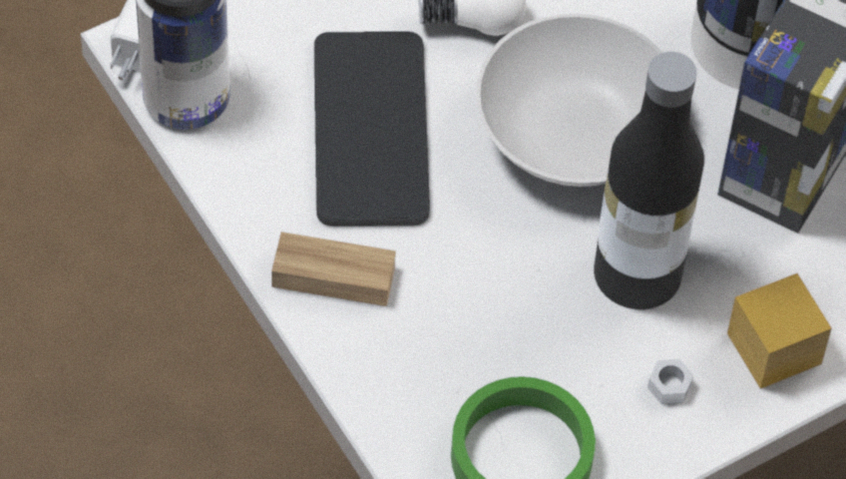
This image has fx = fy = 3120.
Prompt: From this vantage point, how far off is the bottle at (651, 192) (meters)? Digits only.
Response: 2.0

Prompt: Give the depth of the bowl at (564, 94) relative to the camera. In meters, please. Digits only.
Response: 2.2

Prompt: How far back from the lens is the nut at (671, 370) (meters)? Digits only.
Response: 2.0

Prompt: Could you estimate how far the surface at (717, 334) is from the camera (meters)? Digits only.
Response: 2.1

